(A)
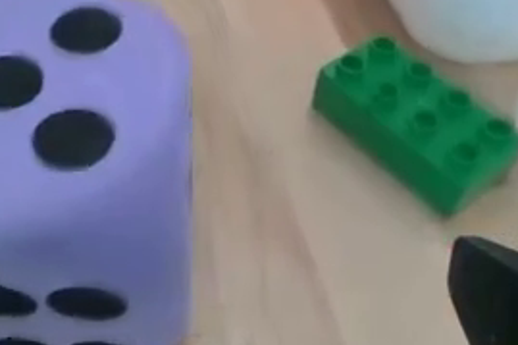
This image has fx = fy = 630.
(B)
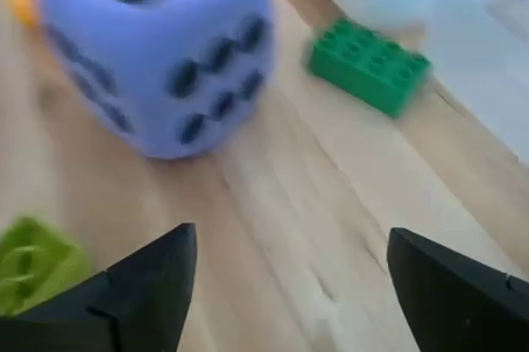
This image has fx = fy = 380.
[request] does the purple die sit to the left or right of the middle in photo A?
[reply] left
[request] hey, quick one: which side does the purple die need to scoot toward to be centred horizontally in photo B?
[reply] right
